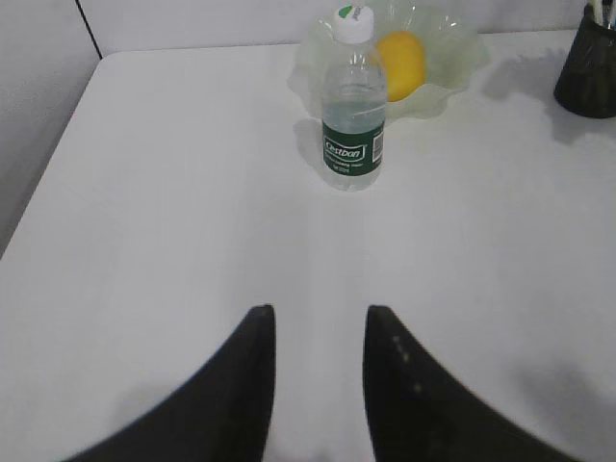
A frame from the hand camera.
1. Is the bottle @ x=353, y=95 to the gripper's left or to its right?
right
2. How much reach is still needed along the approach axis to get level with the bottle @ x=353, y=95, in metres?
0.30
